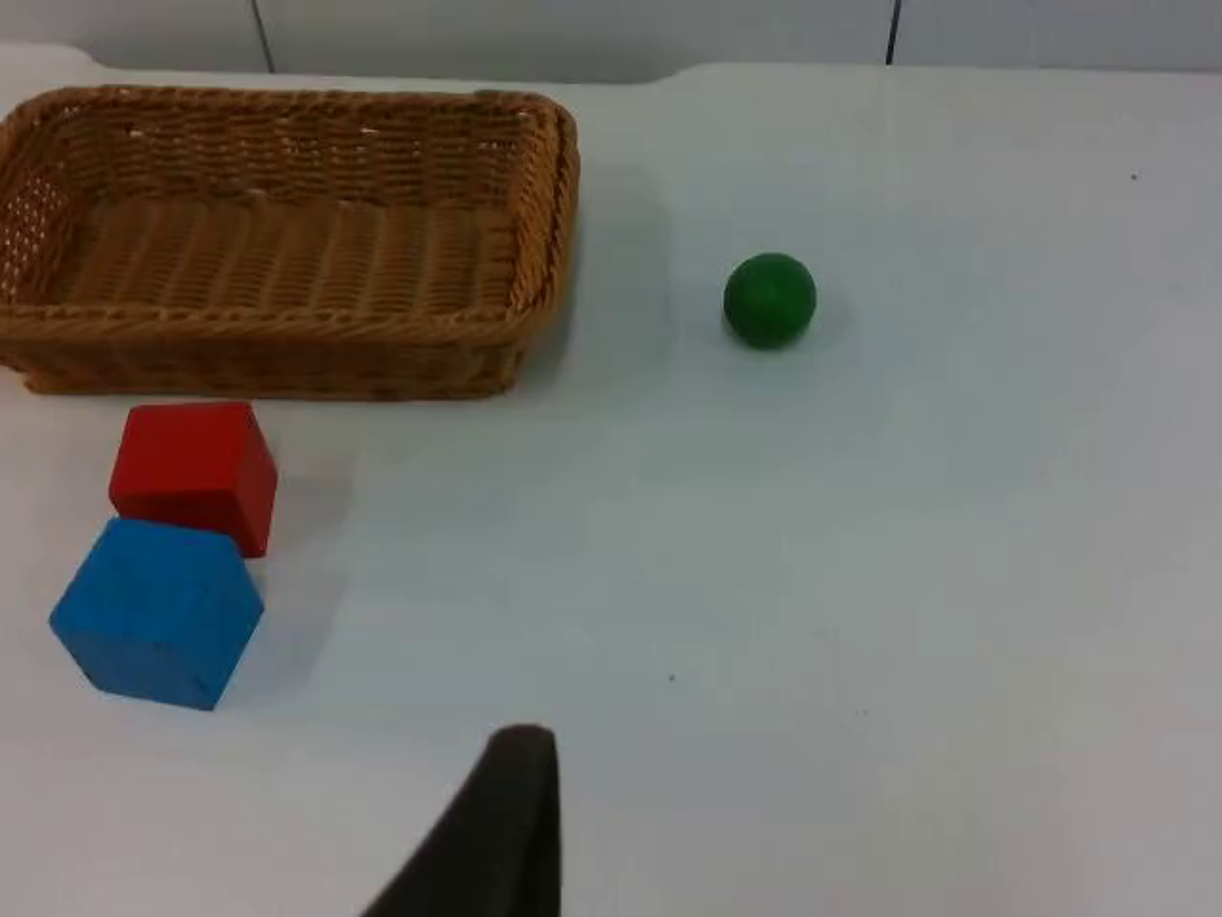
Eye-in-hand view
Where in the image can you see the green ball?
<770, 300>
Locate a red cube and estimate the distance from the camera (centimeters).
<189, 472>, 45.9 cm
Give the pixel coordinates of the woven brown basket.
<548, 247>
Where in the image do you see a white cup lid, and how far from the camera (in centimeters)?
not found
